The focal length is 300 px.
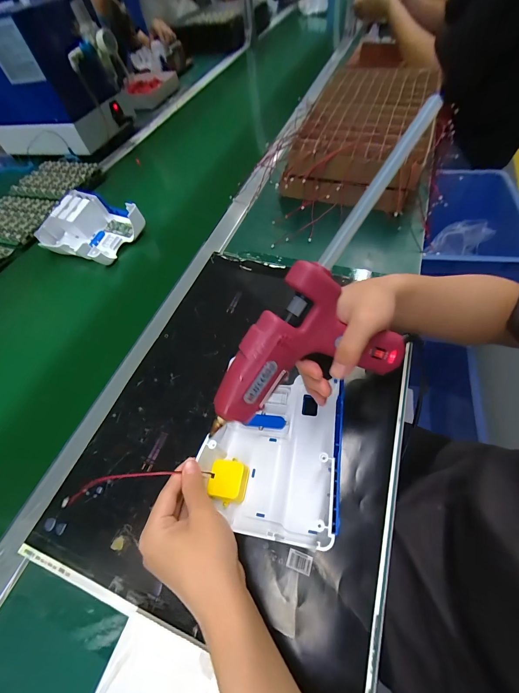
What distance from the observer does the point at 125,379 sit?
421 mm

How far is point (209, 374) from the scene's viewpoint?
0.419 meters

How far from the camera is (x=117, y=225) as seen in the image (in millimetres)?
618

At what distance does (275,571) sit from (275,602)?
23 millimetres

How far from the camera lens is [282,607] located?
27.3 centimetres

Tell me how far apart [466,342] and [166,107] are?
120.8 cm

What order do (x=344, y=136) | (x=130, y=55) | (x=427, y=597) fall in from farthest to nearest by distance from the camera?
1. (x=130, y=55)
2. (x=344, y=136)
3. (x=427, y=597)

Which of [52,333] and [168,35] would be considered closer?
[52,333]

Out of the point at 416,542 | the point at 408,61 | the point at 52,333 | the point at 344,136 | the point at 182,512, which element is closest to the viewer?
the point at 182,512

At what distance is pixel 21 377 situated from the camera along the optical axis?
28.96 inches

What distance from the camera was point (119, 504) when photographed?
0.336 metres

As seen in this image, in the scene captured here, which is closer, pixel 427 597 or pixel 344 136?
pixel 427 597

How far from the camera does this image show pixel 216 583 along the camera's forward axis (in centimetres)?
21.9

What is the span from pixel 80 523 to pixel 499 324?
0.546m

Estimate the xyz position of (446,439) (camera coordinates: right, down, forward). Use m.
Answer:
(0.324, 0.161, 0.511)

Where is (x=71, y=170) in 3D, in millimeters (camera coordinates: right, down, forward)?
(-484, -453, 759)

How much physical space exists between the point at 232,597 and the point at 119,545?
0.161 metres

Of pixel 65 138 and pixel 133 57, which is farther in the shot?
pixel 133 57

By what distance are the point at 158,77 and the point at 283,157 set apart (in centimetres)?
96.4

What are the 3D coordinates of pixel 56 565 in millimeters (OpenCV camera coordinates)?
(-210, 227, 306)

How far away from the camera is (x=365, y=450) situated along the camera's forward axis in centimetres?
34.7

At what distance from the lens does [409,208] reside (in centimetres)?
57.3

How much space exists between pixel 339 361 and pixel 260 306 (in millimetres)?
262
